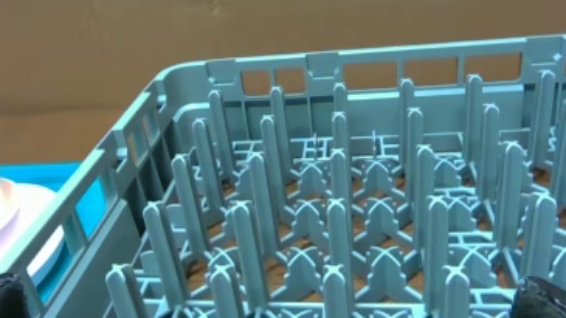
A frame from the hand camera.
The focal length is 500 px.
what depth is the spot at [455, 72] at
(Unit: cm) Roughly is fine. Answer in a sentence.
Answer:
Looking through the camera, the spot at [455, 72] is about 50 cm away.
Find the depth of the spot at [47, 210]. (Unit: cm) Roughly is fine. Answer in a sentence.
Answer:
The spot at [47, 210] sits 28 cm from the camera.
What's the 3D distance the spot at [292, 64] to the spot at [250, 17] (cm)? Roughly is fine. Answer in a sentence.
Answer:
The vector from the spot at [292, 64] to the spot at [250, 17] has a length of 15 cm.
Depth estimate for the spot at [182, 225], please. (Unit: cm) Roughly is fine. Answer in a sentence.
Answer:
From the lens, the spot at [182, 225] is about 38 cm away.
